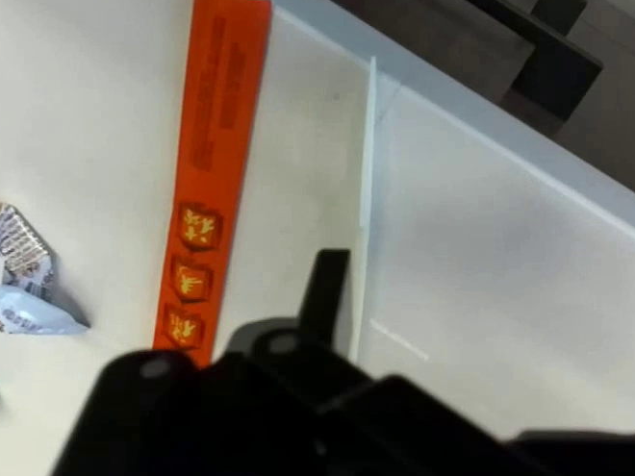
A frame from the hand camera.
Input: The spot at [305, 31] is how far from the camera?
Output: 26 centimetres
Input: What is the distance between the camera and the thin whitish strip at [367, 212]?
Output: 28 centimetres
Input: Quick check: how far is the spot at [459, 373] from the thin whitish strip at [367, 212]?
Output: 8 centimetres
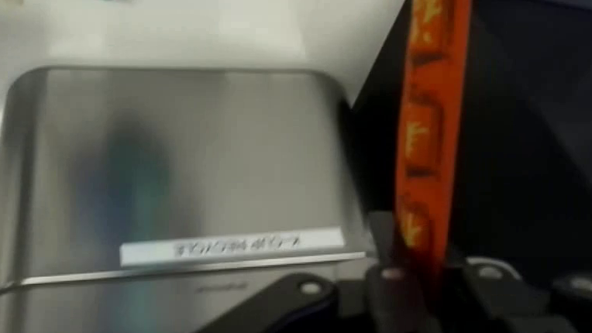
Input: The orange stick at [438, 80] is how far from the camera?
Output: 13 centimetres
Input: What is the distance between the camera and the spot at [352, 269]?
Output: 30 centimetres
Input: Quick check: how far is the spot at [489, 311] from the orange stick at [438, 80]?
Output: 5 centimetres
